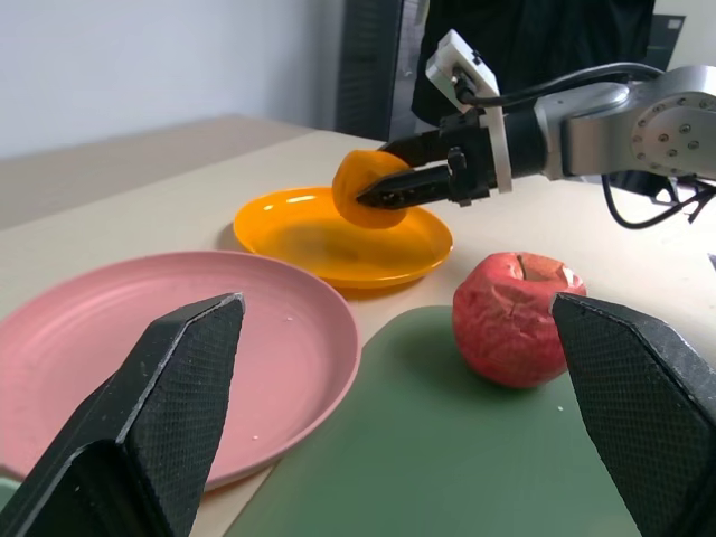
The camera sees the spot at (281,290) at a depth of 12.3 in.
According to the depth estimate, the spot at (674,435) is 2.5 in from the camera.
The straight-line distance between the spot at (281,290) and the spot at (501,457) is 6.9 in.
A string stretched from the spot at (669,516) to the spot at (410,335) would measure 9.2 in.
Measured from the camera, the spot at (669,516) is 2.5 in away.
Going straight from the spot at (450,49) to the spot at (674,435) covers 10.9 in.
